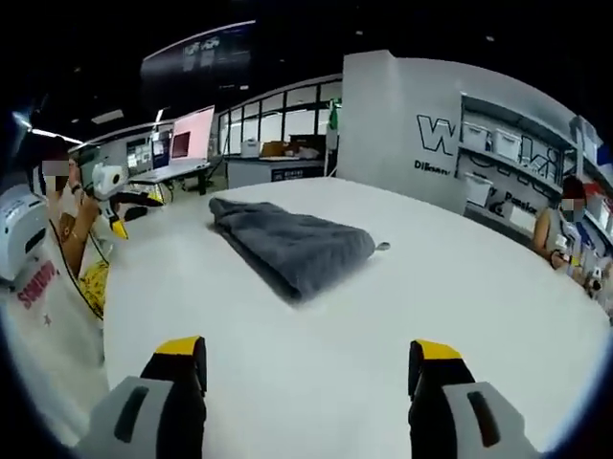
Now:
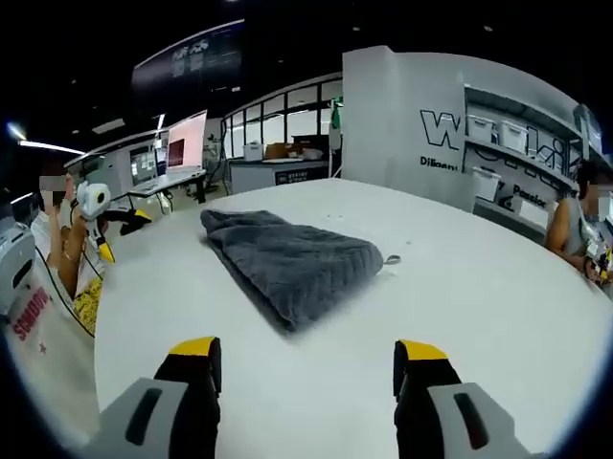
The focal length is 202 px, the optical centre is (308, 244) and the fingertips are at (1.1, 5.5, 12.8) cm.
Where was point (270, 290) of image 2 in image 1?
[279, 264]
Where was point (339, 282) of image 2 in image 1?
[338, 259]
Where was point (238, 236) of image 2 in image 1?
[246, 222]
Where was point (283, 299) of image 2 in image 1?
[291, 271]
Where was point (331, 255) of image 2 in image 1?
[330, 238]
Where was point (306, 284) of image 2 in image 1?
[311, 259]
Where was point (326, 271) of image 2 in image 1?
[326, 250]
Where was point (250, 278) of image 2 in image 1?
[259, 256]
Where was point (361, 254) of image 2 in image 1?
[356, 239]
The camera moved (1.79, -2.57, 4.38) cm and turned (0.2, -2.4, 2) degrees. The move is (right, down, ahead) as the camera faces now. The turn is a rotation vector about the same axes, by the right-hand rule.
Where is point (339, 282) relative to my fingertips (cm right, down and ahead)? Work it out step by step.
Same point in image 1: (338, 259)
Lens distortion: small
With the camera's turn undone = (338, 259) rotated by (-0.2, 2.4, -2) degrees = (347, 259)
Parallax in y = 259 - 282 = -23 px
Pixels from centre = 259 - 244 = 15 px
Depth = (focal length * move down - pixels from centre * move ahead) / parallax = (202 * (-2.57) - 15 * 4.38) / (-23) = (-519.14 - 65.7) / (-23) = -584.84 / (-23) = 25.4 cm
Right of the camera: about 4.0 cm
Down from the camera: about 4.9 cm
Offset = (right, down, depth) - fingertips = (4.0, 4.9, 25.4) - (1.1, 5.5, 12.8) = (2.9, -0.6, 12.6) cm
Between the fingers? no
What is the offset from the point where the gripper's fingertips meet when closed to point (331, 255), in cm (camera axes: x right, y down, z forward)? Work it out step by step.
Same point in image 1: (330, 238)
Lens distortion: small
With the camera's turn undone = (330, 238) rotated by (-0.2, 2.4, -2) degrees = (338, 238)
Parallax in y = 238 - 255 = -17 px
Pixels from centre = 238 - 244 = -6 px
Depth = (focal length * move down - pixels from centre * move ahead) / parallax = (202 * (-2.57) - (-6) * 4.38) / (-17) = (-519.14 - (-26.28)) / (-17) = -492.86 / (-17) = 29.0 cm
Right of the camera: about 3.4 cm
Down from the camera: about 1.7 cm
Offset = (right, down, depth) - fingertips = (3.4, 1.7, 29.0) - (1.1, 5.5, 12.8) = (2.3, -3.8, 16.2) cm
Between the fingers? no
